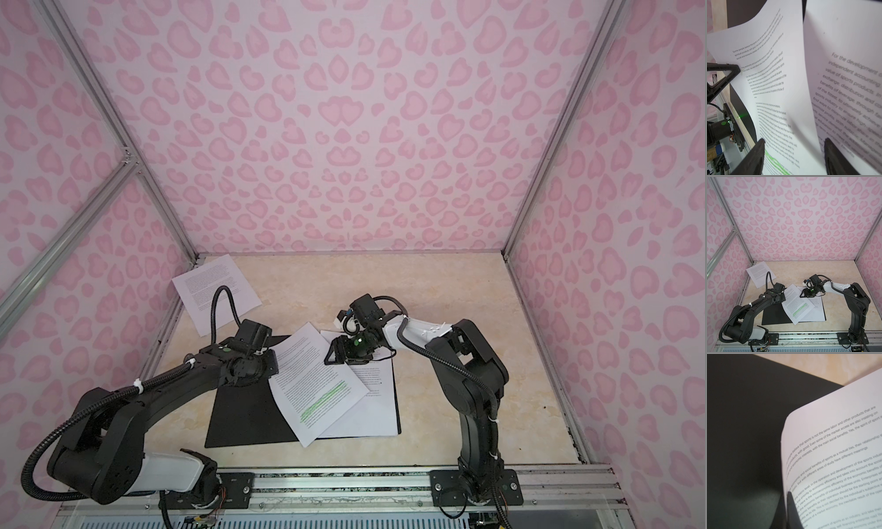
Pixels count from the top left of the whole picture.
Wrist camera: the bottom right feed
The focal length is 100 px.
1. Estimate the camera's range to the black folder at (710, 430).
0.089 m
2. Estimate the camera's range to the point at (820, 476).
0.118 m
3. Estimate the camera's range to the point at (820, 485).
0.118 m
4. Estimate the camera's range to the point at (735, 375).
0.091 m
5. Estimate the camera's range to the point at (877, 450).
0.119 m
